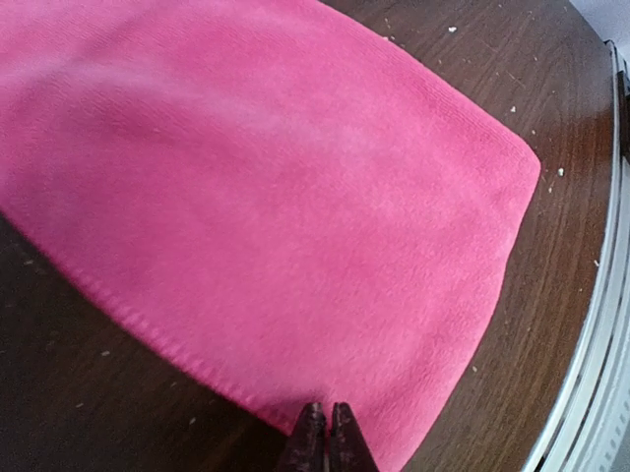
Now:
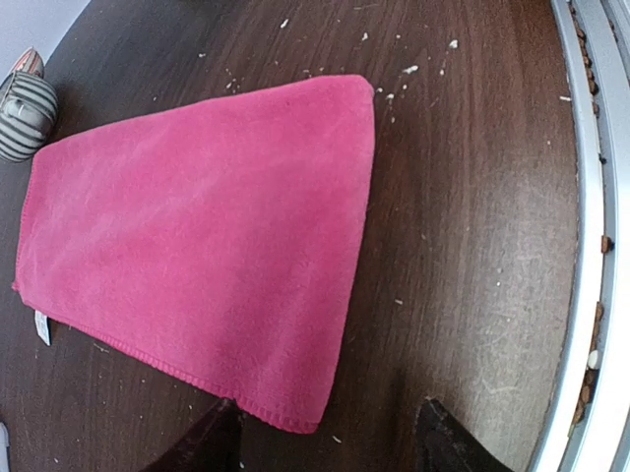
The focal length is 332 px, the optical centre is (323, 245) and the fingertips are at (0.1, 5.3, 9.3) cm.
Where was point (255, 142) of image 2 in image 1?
[430, 139]
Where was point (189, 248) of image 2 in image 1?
[311, 209]
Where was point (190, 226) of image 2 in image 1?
[333, 183]
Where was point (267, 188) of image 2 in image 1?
[433, 202]
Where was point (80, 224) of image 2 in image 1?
[93, 41]
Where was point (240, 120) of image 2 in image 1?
[428, 104]
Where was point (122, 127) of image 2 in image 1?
out of view
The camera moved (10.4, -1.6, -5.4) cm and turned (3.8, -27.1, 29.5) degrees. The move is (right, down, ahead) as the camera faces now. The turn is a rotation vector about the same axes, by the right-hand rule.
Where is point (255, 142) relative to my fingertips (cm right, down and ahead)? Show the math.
In image 1: (430, 139)
Lens distortion: small
Corrected for the turn = (430, 139) rotated by (-3.8, 27.1, -29.5) degrees = (548, 44)
Shift in x = 548 - 255 = 293 px
Pixels from centre = 548 - 323 = 225 px
Depth = (focal length * move right - pixels from centre * move ahead) / shift = (332 * 10.4 - 225 * (-5.4)) / 293 = (3452.8 - (-1215)) / 293 = 4667.8 / 293 = 15.9 cm
Right of the camera: about -3.4 cm
Down from the camera: about -5.2 cm
Offset = (right, down, depth) - fingertips = (-3.4, -5.2, 15.9) - (0.1, 5.3, 9.3) = (-3.5, -10.5, 6.6) cm
Between the fingers? no
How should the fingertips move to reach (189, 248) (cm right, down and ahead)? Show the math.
In image 1: (311, 209)
Lens distortion: small
Corrected for the turn = (311, 209) rotated by (-3.8, 27.1, -29.5) degrees = (457, 197)
Shift in x = 457 - 189 = 268 px
Pixels from centre = 457 - 323 = 134 px
Depth = (focal length * move right - pixels from centre * move ahead) / shift = (332 * 10.4 - 134 * (-5.4)) / 268 = (3452.8 - (-723.6)) / 268 = 4176.4 / 268 = 15.6 cm
Right of the camera: about -6.7 cm
Down from the camera: about 0.1 cm
Offset = (right, down, depth) - fingertips = (-6.7, 0.1, 15.6) - (0.1, 5.3, 9.3) = (-6.8, -5.2, 6.3) cm
Between the fingers? no
